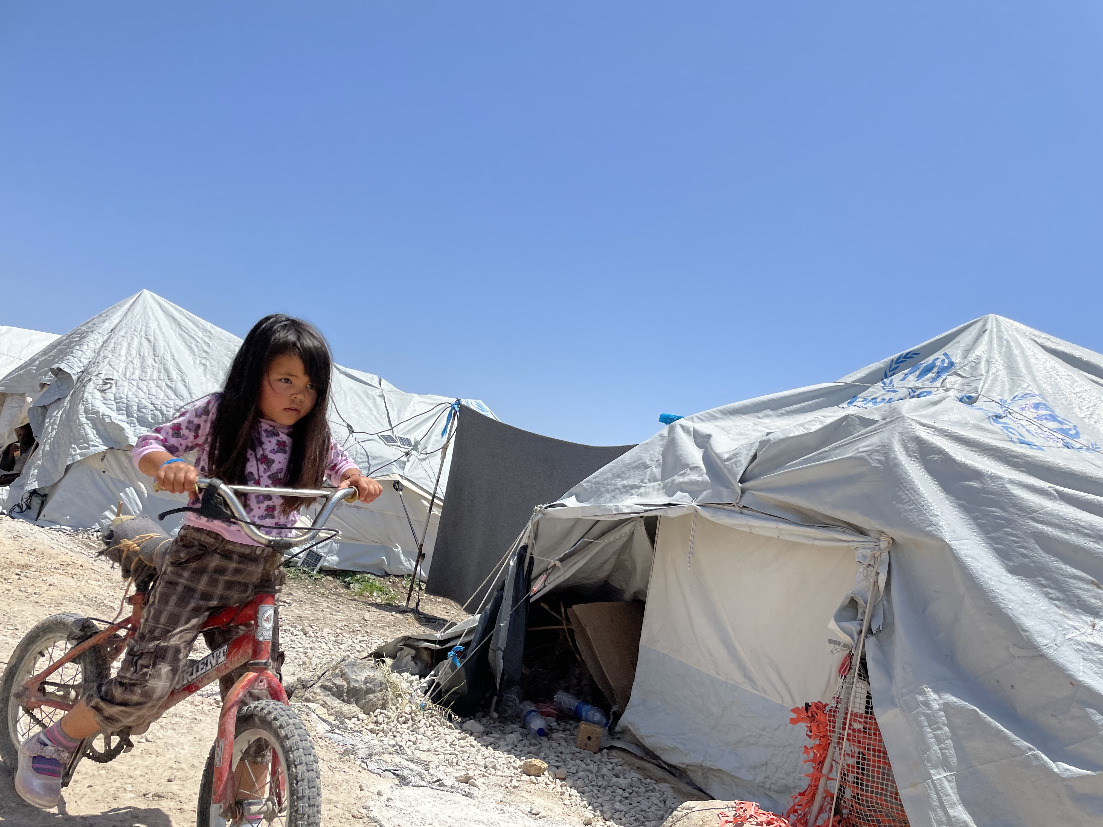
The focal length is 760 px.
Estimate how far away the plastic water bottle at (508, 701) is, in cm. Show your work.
Opposite edges: (515, 685), (505, 720)
Real size ≈ 24.2 cm
Size in pixels = √((515 - 505)² + (720 - 685)²) = 36 px
Depth = focal length × real size / size in pixels = 760 × 24.2 / 36 = 510.9 cm
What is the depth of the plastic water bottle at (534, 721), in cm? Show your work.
Opposite edges: (526, 700), (542, 736)
Real size ≈ 25.4 cm
Size in pixels = √((542 - 526)² + (736 - 700)²) = 39 px
Depth = focal length × real size / size in pixels = 760 × 25.4 / 39 = 495.0 cm
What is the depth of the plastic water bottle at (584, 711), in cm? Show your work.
Opposite edges: (554, 697), (608, 723)
Real size ≈ 41.1 cm
Size in pixels = √((608 - 554)² + (723 - 697)²) = 60 px
Depth = focal length × real size / size in pixels = 760 × 41.1 / 60 = 520.6 cm
